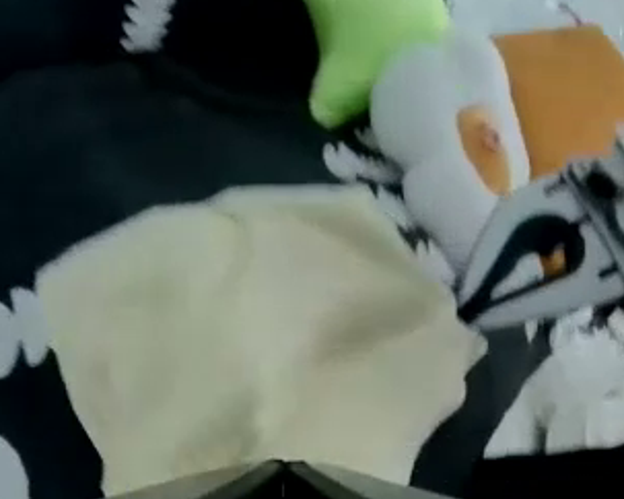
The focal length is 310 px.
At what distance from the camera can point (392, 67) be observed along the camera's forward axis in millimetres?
339

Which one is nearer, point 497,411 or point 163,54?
point 497,411

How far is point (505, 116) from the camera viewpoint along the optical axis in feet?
1.283

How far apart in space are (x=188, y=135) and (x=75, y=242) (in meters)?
0.141

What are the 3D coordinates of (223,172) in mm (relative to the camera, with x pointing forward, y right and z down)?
(246, -70, -63)

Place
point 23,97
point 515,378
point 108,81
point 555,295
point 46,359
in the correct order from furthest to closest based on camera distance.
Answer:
point 515,378
point 108,81
point 23,97
point 555,295
point 46,359

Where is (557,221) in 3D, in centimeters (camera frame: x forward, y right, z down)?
(17.7, 15.6, -2.4)

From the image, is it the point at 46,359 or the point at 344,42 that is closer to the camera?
the point at 46,359

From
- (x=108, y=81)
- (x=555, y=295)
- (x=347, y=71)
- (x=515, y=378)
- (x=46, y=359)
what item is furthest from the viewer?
(x=347, y=71)

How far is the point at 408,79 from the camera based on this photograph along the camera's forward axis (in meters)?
0.331

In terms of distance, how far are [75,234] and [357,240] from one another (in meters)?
0.191

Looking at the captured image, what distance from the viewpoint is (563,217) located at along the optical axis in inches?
6.76

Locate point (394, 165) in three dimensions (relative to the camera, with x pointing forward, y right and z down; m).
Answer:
(0.357, 0.094, -0.096)

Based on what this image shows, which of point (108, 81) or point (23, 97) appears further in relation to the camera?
point (108, 81)

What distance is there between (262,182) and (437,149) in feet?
0.629

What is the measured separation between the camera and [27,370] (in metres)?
0.104

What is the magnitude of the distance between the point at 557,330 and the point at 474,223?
0.305 metres

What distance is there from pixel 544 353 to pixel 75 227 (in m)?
0.571

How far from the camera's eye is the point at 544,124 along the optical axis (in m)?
0.464

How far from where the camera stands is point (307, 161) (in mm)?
302

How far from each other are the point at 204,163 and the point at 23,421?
21.3 cm

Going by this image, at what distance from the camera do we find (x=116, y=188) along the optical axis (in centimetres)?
19.3

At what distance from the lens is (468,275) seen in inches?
7.77
